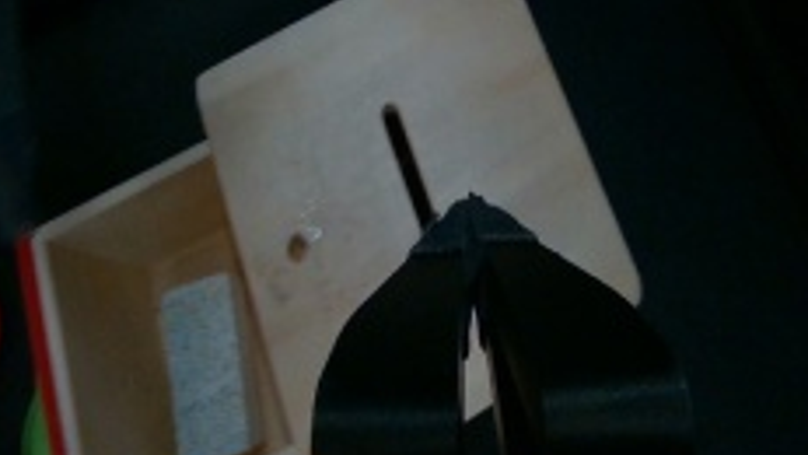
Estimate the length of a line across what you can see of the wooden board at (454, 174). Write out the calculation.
True size ~ 14.8 cm
Edges: (241, 264), (574, 125)
Size in the image = sqrt((574 - 241)**2 + (264 - 125)**2) = 361 px
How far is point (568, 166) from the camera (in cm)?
23.8
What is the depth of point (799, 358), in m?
0.335
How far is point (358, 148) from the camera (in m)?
0.237
